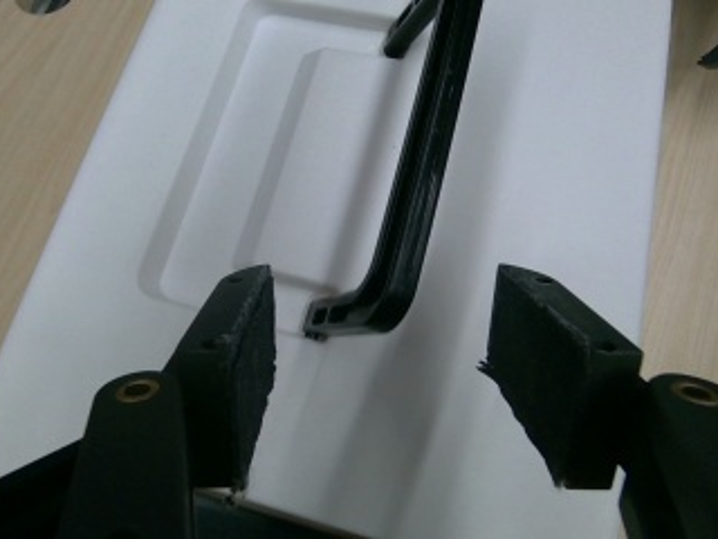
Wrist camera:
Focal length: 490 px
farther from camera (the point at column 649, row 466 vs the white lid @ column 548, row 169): white lid @ column 548, row 169
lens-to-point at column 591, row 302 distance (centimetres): 13.5
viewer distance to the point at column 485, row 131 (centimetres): 15.2
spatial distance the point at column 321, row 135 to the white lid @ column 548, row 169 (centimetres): 7.0
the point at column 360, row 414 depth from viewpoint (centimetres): 12.7
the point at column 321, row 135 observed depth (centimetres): 15.6
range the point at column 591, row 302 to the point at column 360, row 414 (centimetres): 7.0
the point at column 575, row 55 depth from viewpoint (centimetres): 16.0
